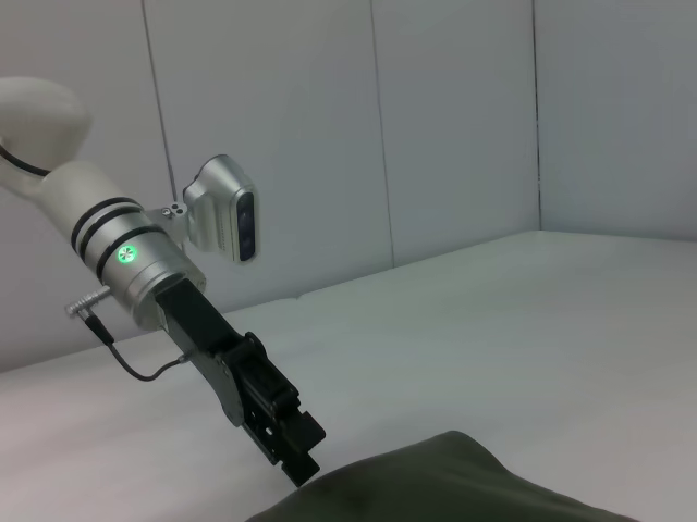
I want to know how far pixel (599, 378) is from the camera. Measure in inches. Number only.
24.4
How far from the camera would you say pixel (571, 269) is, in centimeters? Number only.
104.1
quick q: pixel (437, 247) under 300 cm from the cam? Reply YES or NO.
YES
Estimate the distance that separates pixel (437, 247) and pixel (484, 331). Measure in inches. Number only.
18.7
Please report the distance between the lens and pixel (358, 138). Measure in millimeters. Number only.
1120
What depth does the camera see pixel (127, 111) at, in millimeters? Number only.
898
